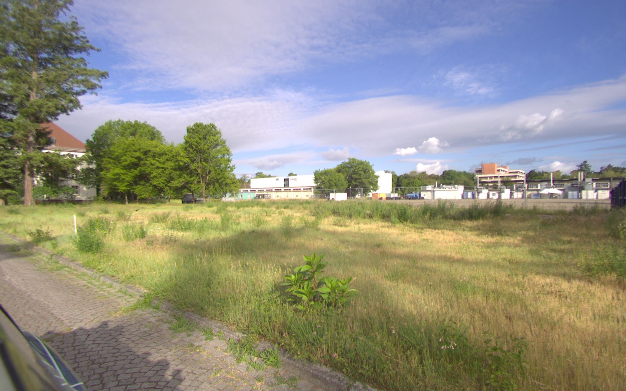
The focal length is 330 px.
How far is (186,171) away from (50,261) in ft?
128

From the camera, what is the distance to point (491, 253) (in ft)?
26.2

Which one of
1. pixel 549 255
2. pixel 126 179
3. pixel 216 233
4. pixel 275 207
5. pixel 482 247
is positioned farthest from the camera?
pixel 126 179

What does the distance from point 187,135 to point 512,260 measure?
144ft

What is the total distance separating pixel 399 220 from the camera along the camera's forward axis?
13909 mm

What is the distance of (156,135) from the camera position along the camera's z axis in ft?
235

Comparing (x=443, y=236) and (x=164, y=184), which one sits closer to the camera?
(x=443, y=236)

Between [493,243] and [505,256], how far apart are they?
1997 mm

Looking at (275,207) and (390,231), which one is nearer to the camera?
(390,231)

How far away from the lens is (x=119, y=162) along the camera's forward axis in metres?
53.6

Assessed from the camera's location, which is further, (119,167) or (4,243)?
(119,167)

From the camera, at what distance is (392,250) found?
8758 millimetres

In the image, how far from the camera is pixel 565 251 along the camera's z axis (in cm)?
786

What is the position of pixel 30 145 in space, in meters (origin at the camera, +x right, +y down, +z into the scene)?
(-34.21, -5.83, 40.02)

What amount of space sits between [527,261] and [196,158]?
4357cm

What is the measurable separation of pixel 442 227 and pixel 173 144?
165ft

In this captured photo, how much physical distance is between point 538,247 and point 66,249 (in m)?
12.9

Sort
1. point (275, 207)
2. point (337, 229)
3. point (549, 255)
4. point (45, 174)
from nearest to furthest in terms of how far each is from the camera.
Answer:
1. point (549, 255)
2. point (337, 229)
3. point (275, 207)
4. point (45, 174)

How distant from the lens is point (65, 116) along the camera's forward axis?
44.4m

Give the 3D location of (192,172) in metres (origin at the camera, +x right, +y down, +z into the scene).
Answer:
(-16.24, -2.93, 45.58)

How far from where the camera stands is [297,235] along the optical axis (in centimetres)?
1151

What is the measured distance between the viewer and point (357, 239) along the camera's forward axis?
9.86 metres

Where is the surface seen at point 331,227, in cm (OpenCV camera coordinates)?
(102, 146, 1460)
